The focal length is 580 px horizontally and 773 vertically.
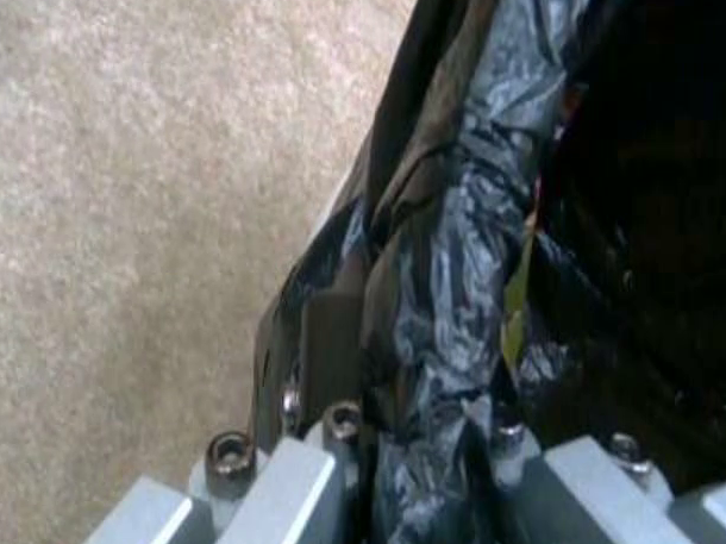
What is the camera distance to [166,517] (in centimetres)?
7.8

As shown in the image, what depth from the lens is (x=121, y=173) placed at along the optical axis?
0.387m

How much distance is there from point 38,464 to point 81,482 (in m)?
0.024

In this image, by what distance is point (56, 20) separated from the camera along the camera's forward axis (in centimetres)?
39.1

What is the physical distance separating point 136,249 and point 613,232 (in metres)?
0.287

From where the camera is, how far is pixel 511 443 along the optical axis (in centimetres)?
9.8

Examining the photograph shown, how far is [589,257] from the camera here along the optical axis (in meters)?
0.232

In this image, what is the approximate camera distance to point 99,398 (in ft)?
1.104

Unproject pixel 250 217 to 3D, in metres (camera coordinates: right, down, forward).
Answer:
(-0.086, -0.031, 0.440)

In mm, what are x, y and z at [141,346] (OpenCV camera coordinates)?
(-141, 36, 361)

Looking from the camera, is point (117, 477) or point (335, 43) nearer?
point (117, 477)

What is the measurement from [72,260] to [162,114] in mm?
112

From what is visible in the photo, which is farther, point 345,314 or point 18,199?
point 18,199

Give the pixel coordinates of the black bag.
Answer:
[444,247]

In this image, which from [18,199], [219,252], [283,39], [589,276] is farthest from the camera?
[283,39]

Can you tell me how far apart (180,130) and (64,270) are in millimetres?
121

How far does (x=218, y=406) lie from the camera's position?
380 mm

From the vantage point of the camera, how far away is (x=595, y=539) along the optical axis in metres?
0.077
